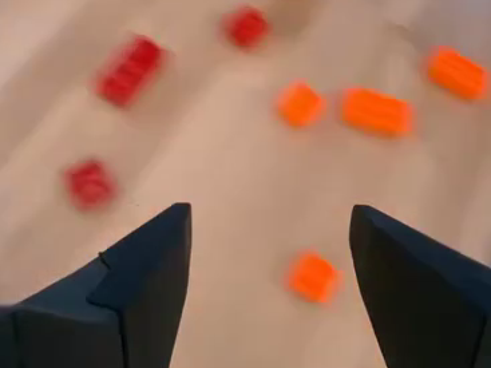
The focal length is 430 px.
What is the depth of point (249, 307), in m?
0.354
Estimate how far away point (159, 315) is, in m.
0.078
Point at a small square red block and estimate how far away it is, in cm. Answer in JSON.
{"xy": [88, 181], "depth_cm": 33.9}
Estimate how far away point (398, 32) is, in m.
0.486
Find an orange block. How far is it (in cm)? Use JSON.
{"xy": [455, 72], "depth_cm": 46.2}
